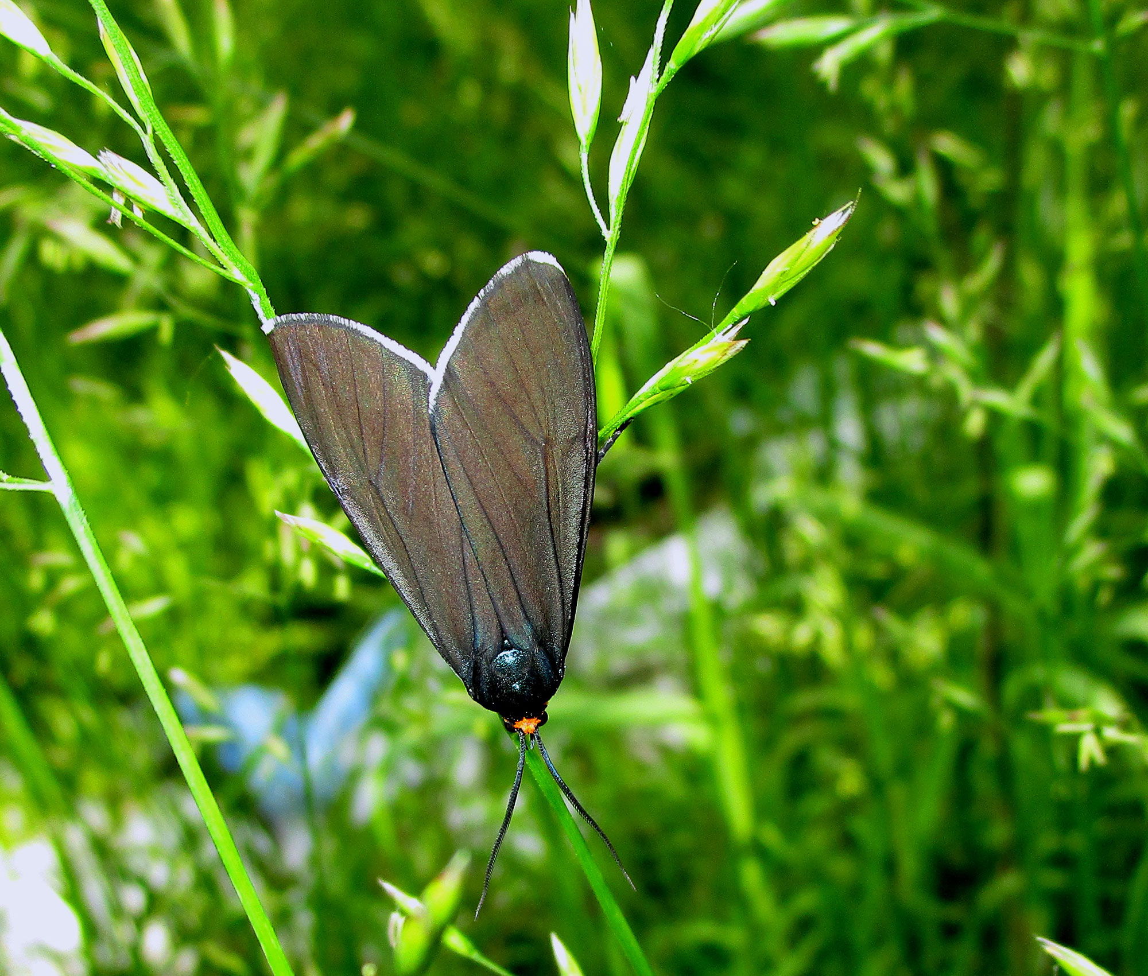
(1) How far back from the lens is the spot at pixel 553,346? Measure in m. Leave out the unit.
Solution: 0.083
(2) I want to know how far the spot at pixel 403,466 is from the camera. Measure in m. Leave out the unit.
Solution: 0.089
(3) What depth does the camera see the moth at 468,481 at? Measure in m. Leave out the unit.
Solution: 0.087
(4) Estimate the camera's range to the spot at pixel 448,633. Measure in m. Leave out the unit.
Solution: 0.090
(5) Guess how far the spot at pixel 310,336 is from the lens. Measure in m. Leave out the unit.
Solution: 0.084
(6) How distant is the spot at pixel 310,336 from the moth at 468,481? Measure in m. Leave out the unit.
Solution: 0.011
